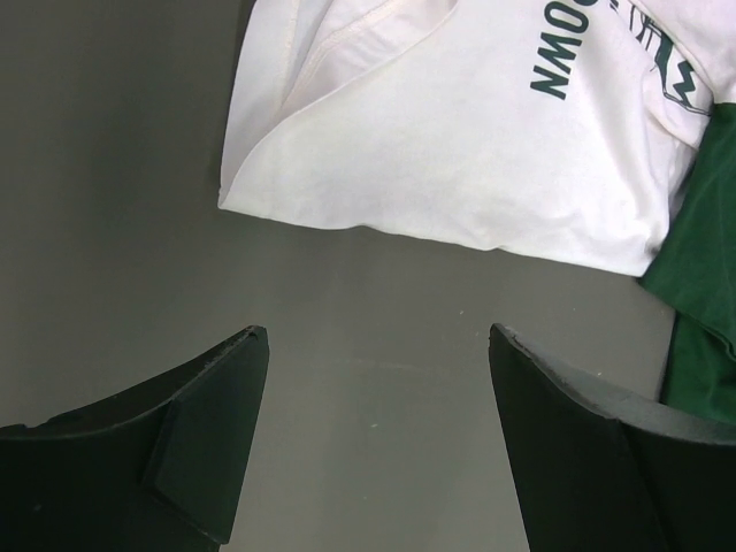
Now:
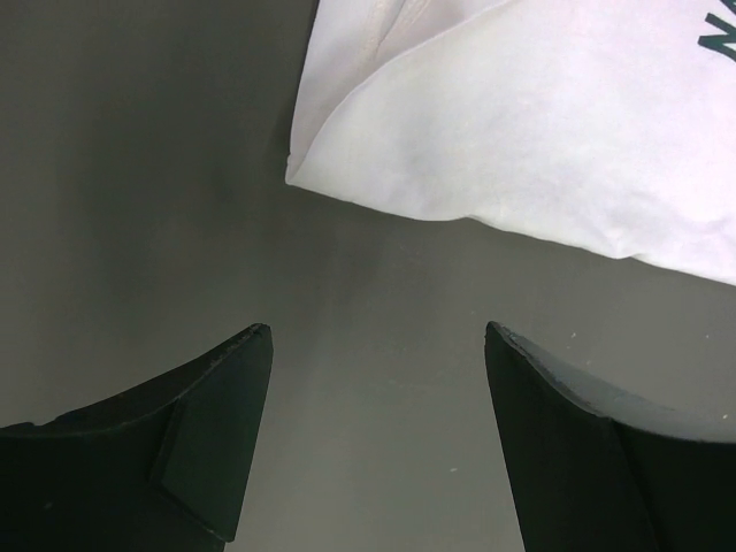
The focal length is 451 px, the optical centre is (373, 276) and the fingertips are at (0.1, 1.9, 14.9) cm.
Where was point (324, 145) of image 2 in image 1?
[245, 178]
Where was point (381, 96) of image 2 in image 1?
[286, 139]
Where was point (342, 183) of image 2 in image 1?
[261, 205]
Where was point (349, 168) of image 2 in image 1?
[265, 194]
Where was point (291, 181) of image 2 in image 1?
[222, 206]
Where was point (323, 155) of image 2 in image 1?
[245, 186]
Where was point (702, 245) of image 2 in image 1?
[554, 236]
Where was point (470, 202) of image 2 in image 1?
[361, 214]
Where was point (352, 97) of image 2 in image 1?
[264, 142]
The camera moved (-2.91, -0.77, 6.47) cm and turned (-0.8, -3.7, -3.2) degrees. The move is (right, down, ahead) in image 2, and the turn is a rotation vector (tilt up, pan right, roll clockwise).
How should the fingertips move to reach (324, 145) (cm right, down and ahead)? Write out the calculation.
Match in image 1: (245, 178)
Lens distortion: small
With the camera's turn undone = (245, 178) rotated by (0.8, 3.7, 3.2) degrees = (281, 167)
Shift in x = 281 − 324 = -43 px
Pixels from centre = 281 − 373 = -92 px
Depth = (focal length × move right − pixels from centre × move ahead) / shift = (451 × (-2.91) − (-92) × 6.47) / (-43) = (-1312.41 − (-595.24)) / (-43) = -717.17 / (-43) = 16.7 cm
Right of the camera = (x − centre x) × depth / focal length = (324 − 373) × 16.7 / 451 = -1.8 cm
Down from the camera = (y − centre y) × depth / focal length = (145 − 276) × 16.7 / 451 = -4.9 cm
Offset = (right, down, depth) − fingertips = (-1.8, -4.9, 16.7) − (0.1, 1.9, 14.9) = (-1.9, -6.8, 1.8) cm
Would closing now pinch that exact spot? no
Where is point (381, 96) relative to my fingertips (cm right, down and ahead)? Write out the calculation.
Match in image 1: (286, 139)
Lens distortion: small
With the camera's turn undone = (286, 139) rotated by (0.8, 3.7, 3.2) degrees = (323, 130)
Shift in x = 323 − 381 = -58 px
Pixels from centre = 323 − 373 = -50 px
Depth = (focal length × move right − pixels from centre × move ahead) / shift = (451 × (-2.91) − (-50) × 6.47) / (-58) = (-1312.41 − (-323.5)) / (-58) = -988.91 / (-58) = 17.1 cm
Right of the camera = (x − centre x) × depth / focal length = (381 − 373) × 17.1 / 451 = 0.3 cm
Down from the camera = (y − centre y) × depth / focal length = (96 − 276) × 17.1 / 451 = -6.8 cm
Offset = (right, down, depth) − fingertips = (0.3, -6.8, 17.1) − (0.1, 1.9, 14.9) = (0.2, -8.7, 2.2) cm
Would closing now pinch that exact spot? no
